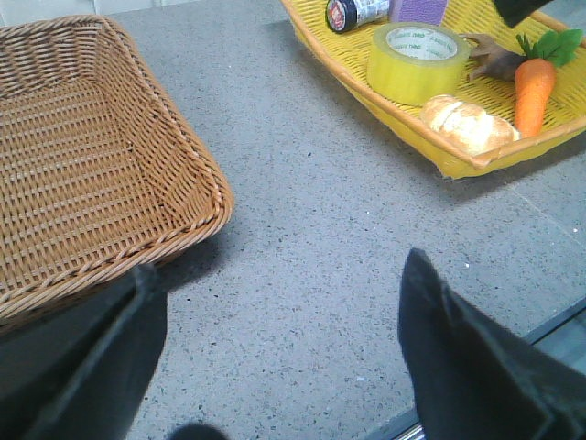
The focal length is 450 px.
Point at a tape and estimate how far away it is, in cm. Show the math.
Position in the image: (418, 62)
Edges: (370, 52), (463, 75)
Apparent span = sqrt((463 - 370)^2 + (75 - 52)^2) = 96 px
True span: about 10.6 cm
Distance = focal length * true span / apparent span = 450 * 10.6 / 96 = 49.7 cm
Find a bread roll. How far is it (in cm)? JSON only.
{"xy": [467, 125], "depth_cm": 40.8}
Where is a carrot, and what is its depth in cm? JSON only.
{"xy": [530, 88], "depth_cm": 48.7}
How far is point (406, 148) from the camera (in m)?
0.472
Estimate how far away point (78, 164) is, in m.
0.404
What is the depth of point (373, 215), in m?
0.403
